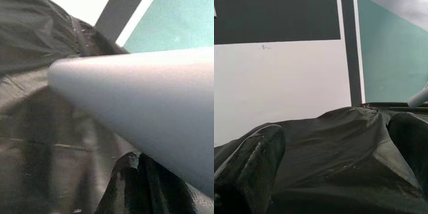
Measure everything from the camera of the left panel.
Could you estimate how far the spot at pixel (145, 88) is from the camera? In m, please. Tell me briefly.
=> Roughly 0.074 m.
Tell me the distance from the viewpoint to the spot at pixel (125, 159). In m, please. Tell me briefly.
=> It's roughly 0.090 m from the lens.
Depth of the spot at pixel (185, 183) from the viewer? In m, please. Tell me briefly.
=> I'd say 0.068 m.
Checking: how far is the spot at pixel (155, 145) from my camera right now? In m, please. Tell me briefly.
=> The depth is 0.070 m.
I'd like the distance from the camera to the spot at pixel (164, 54). In m, please. Tell me briefly.
=> Close to 0.078 m.
